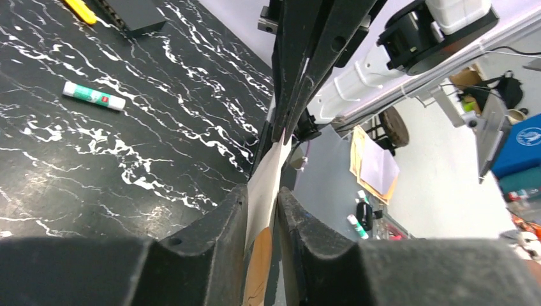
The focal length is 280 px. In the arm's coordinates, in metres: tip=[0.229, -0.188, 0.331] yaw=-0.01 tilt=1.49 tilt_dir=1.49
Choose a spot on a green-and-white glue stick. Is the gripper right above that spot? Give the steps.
Green-and-white glue stick: at (74, 90)
Going straight down, the gripper lands at: (96, 271)
Gap right in the picture ≈ -0.109 m
Gap up in the picture ≈ 0.231 m
Picture right, in the arm's axes = (cos(yaw), sin(yaw)) = (cos(-0.01), sin(-0.01)) = (1.000, -0.010)
Picture up, in the arm's axes = (-sin(yaw), cos(yaw)) = (0.010, 1.000)
Move = gap right · picture right + gap up · picture up = -0.109 · (1.000, -0.010) + 0.231 · (0.010, 1.000) = (-0.107, 0.232) m
New position = tip + move = (0.229, -0.188) + (-0.107, 0.232) = (0.122, 0.044) m
Distance to move = √((-0.107)² + 0.232²) = 0.255 m
Lined up (within 0.02 m)? 0.255 ≥ 0.02, so no
